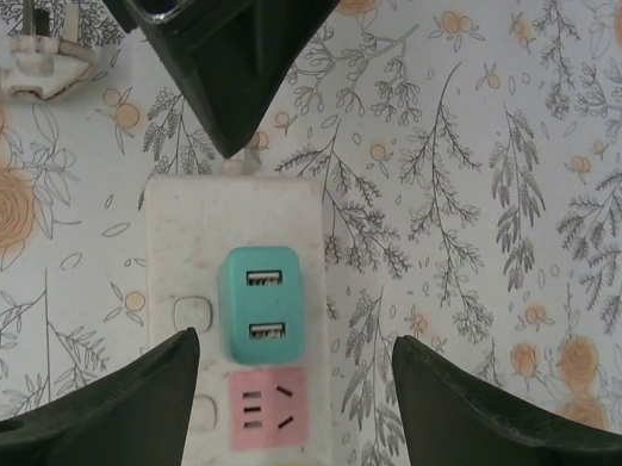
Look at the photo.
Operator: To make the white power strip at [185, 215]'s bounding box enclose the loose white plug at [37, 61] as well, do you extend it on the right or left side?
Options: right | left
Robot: left
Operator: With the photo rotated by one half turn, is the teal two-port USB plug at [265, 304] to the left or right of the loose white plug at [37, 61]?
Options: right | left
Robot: left
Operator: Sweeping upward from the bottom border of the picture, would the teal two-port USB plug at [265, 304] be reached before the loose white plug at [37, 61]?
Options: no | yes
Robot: yes
